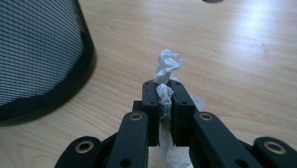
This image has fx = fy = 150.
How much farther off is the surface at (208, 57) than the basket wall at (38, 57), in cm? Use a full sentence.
The camera's distance to the surface at (208, 57) is greater than its distance to the basket wall at (38, 57) by 5.7 cm.
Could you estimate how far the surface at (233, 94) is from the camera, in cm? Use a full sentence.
The range from the camera to the surface at (233, 94) is 17.9 cm.
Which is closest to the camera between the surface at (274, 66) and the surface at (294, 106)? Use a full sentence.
The surface at (274, 66) and the surface at (294, 106) differ in depth, and the closer of them is the surface at (294, 106).
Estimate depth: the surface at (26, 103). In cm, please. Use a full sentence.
The surface at (26, 103) has a depth from the camera of 18.0 cm.
